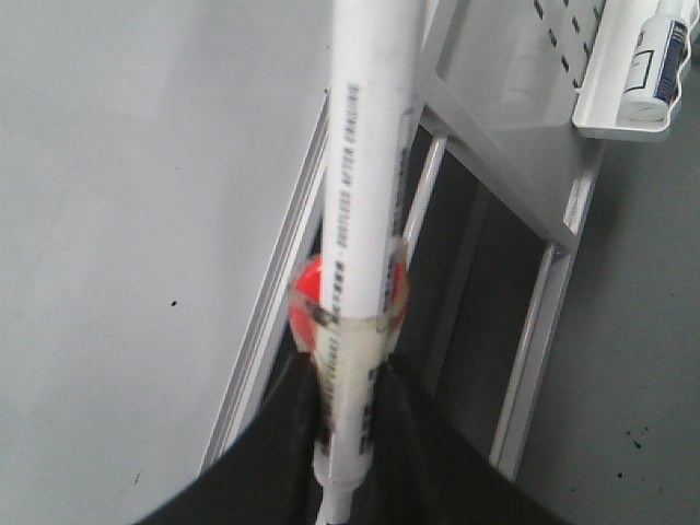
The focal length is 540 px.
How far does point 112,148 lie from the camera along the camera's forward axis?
179mm

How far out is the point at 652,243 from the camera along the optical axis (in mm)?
916

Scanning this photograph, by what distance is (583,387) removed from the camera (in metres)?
0.911

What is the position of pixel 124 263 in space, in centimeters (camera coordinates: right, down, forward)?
(-7.9, 0.8, 18.9)

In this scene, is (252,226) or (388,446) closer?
(388,446)

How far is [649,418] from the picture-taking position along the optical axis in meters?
0.846

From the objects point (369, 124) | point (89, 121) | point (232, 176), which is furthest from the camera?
point (232, 176)

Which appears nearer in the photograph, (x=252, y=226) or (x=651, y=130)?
(x=252, y=226)

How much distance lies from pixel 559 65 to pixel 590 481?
2.242 ft

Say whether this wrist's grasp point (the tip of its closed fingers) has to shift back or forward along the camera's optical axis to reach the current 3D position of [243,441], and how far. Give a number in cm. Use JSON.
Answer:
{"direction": "back", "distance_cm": 3.7}

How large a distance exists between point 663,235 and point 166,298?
92.0cm

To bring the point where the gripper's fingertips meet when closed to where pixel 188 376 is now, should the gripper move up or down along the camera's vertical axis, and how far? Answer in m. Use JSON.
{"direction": "down", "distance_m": 0.022}

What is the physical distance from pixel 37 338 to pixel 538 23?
424 millimetres

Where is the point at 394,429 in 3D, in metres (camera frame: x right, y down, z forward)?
(0.007, 0.031, 0.088)

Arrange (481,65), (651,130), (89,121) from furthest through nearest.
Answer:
(651,130) > (481,65) > (89,121)

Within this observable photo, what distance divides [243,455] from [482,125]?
35.1 centimetres

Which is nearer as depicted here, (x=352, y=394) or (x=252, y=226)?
(x=352, y=394)

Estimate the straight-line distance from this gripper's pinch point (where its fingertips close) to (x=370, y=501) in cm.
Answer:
3.0

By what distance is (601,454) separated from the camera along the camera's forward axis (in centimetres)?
86.9

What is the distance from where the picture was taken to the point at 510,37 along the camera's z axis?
0.406 metres

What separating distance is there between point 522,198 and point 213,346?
317 mm

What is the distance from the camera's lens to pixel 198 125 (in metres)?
0.202

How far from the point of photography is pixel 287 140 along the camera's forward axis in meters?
0.239

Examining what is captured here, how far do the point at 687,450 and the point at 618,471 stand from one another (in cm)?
10.5

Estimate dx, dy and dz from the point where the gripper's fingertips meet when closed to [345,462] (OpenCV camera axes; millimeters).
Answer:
(-1, 16, 4)

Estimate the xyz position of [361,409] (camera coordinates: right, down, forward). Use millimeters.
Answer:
(2, 36, 115)

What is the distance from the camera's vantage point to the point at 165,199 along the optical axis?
19.7 centimetres
